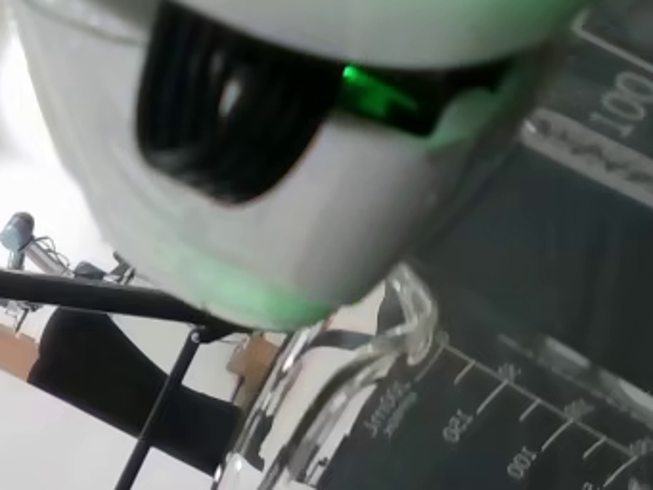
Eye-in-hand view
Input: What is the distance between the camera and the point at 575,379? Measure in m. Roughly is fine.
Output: 0.23 metres.
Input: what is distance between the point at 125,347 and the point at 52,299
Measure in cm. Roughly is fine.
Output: 238 centimetres.
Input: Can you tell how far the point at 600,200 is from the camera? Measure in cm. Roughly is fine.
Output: 42 centimetres.
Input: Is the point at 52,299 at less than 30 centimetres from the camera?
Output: No.
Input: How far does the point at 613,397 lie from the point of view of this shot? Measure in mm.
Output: 235 millimetres.
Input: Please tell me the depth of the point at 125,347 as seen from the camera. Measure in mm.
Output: 3058 millimetres.
